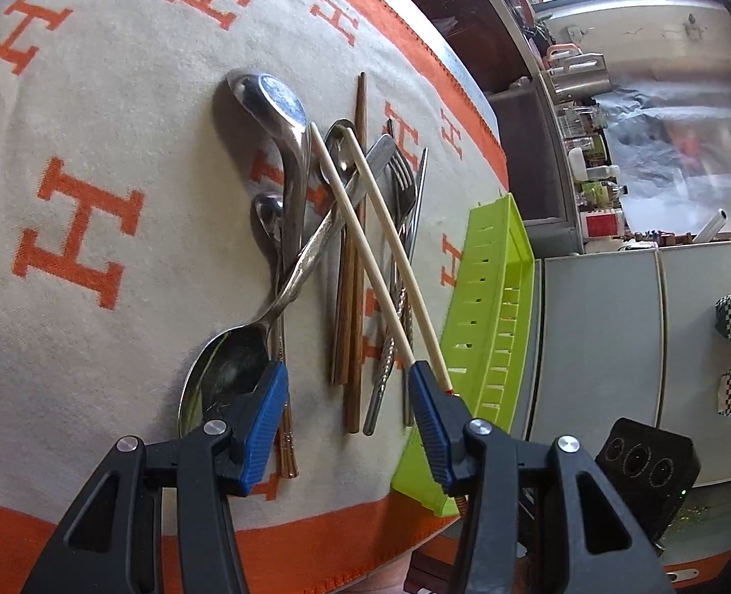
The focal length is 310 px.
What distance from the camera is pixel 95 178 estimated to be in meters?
0.075

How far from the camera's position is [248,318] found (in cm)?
12.7

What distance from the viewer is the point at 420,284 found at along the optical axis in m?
0.228

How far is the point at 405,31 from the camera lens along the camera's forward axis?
244 mm

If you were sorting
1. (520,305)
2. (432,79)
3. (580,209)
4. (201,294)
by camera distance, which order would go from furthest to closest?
(580,209), (520,305), (432,79), (201,294)

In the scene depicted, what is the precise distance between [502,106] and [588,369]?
34.83 inches

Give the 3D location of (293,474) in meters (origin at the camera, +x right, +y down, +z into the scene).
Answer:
(-0.035, 0.090, 0.136)

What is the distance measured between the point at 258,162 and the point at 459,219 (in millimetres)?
213

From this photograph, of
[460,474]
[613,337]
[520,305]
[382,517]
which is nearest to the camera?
[460,474]

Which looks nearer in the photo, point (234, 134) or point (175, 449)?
point (175, 449)

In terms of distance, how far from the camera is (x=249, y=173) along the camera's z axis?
0.127 meters

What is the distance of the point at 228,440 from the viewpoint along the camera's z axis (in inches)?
2.94

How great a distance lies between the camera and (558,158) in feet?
2.282

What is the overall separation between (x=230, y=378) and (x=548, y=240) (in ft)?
2.750

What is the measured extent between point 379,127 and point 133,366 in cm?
20.9

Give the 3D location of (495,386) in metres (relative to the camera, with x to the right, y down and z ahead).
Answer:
(0.138, 0.096, 0.301)

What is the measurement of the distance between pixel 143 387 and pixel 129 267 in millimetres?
45

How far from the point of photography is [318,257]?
0.144 metres

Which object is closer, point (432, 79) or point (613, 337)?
point (432, 79)

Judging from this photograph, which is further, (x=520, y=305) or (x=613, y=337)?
(x=613, y=337)

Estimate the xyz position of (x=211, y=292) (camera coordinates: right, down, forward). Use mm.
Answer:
(-62, -1, 115)

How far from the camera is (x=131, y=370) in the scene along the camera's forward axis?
0.088 meters

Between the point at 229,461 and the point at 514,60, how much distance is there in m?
1.237
